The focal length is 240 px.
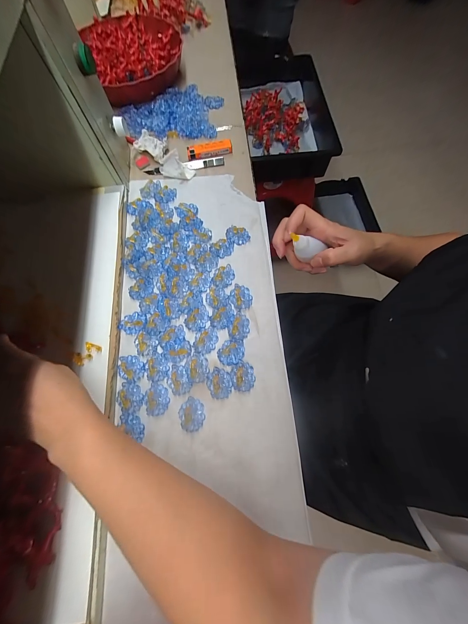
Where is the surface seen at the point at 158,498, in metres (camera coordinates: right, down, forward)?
(-0.060, 0.149, 0.195)

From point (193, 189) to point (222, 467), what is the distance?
0.42 m

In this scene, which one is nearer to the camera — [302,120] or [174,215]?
[174,215]

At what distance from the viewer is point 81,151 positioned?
0.35 meters

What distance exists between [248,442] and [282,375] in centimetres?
8.9

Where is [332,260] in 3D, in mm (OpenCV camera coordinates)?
(108, -56, 268)

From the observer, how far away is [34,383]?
214 mm

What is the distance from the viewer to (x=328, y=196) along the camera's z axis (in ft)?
4.26

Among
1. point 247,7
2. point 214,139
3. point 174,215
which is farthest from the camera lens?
point 247,7

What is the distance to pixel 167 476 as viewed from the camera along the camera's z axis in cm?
21.1

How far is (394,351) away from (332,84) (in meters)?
1.36

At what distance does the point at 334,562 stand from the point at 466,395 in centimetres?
25.3

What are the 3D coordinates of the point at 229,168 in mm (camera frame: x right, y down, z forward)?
(-8, -253, 431)

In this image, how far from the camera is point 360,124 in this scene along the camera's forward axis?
1.38 meters

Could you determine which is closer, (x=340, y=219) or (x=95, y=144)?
(x=95, y=144)

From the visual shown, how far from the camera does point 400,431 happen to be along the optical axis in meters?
0.31

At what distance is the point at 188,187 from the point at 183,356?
0.29 m

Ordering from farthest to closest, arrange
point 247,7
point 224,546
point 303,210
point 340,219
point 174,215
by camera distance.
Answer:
1. point 340,219
2. point 247,7
3. point 174,215
4. point 303,210
5. point 224,546

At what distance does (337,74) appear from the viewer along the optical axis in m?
1.11

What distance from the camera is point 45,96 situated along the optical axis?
287 millimetres

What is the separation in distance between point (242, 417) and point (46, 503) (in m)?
0.22

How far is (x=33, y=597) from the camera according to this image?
23.1cm
